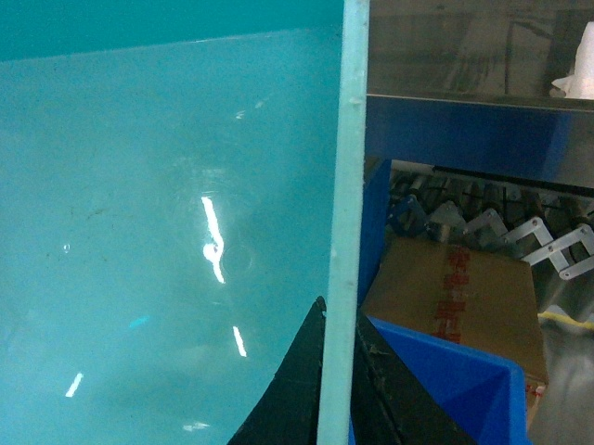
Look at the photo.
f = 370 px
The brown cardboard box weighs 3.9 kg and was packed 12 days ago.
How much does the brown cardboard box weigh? 3.9 kg
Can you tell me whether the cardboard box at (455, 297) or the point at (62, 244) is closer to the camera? Comparing the cardboard box at (455, 297) with the point at (62, 244), the nearer to the camera is the point at (62, 244).
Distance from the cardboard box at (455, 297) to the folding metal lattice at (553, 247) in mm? A straight line from the folding metal lattice at (553, 247) to the cardboard box at (455, 297) would be 349 millimeters long.
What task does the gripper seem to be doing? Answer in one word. Picking
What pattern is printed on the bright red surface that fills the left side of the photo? The surface on the left is light teal rather than red, and it looks plain with a few shiny glints.
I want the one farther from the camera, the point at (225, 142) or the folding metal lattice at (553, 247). Between the point at (225, 142) and the folding metal lattice at (553, 247), the one lying at greater depth is the folding metal lattice at (553, 247).
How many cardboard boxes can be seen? Just one
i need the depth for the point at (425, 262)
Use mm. The distance from the camera to the point at (425, 262) is 1005 millimeters.
